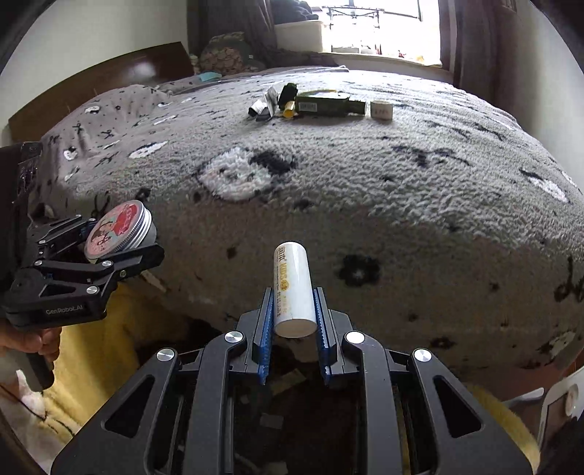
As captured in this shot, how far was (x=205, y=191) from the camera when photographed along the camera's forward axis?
0.622ft

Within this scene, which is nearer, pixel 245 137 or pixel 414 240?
pixel 414 240

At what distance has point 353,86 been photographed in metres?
0.485

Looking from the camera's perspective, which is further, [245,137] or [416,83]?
[416,83]

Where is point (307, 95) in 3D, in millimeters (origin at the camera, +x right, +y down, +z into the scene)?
(24, -212, 281)

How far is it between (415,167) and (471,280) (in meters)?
0.102

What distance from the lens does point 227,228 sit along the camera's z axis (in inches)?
7.02

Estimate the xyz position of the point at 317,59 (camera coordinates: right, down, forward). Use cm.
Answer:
(19.5, -134.8, 126.4)

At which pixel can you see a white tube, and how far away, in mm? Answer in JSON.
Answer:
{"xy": [294, 288], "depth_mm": 105}

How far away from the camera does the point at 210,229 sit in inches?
7.24

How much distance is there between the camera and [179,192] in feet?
0.653

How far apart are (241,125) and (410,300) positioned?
0.312m

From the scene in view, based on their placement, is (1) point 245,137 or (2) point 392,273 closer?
(2) point 392,273

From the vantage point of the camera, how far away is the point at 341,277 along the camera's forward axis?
0.157 m

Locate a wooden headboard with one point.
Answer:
(91, 84)

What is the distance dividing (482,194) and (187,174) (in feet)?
0.908

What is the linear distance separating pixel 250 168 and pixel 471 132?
1.114ft

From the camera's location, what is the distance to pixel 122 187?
23.9 cm

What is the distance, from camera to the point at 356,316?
0.559ft
